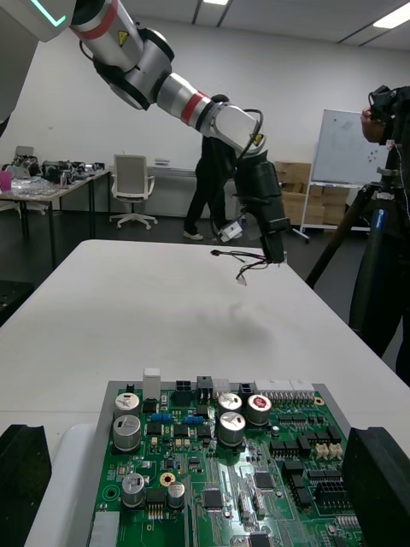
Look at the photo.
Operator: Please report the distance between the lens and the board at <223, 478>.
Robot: Roughly 20.6 cm.
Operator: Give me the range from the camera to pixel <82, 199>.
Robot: Roughly 490.7 cm.
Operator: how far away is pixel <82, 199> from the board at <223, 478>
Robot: Roughly 516.0 cm.
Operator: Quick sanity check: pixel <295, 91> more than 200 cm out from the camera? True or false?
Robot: True.
